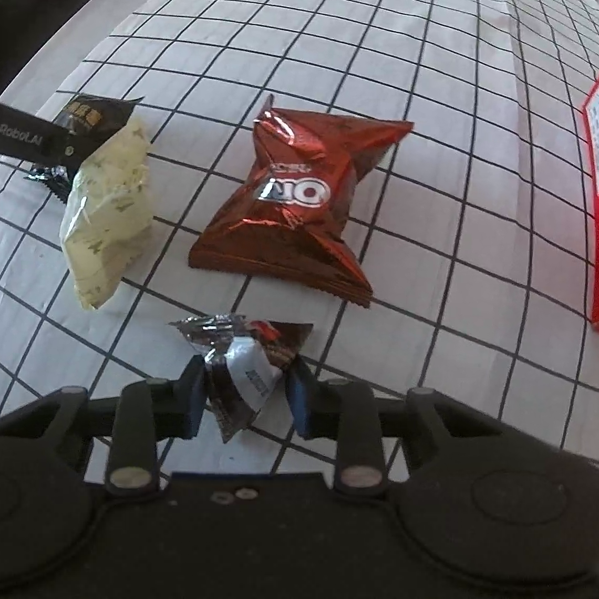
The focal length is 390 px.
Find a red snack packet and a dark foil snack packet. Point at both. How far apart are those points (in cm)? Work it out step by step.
Red snack packet: pixel (281, 225), depth ≈ 15.5 cm
Dark foil snack packet: pixel (246, 355), depth ≈ 13.0 cm
Gap across the image ≈ 4.9 cm
Depth gap = 15.5 - 13.0 = 2.5 cm
Straight-line distance = sqrt(gap across the image^2 + depth gap^2) = sqrt(4.9^2 + 2.5^2) = 5.5 cm
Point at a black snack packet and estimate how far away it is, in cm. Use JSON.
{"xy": [97, 118], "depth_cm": 20.1}
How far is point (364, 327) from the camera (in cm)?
17.7
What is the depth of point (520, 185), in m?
0.198
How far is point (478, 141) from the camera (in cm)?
21.2
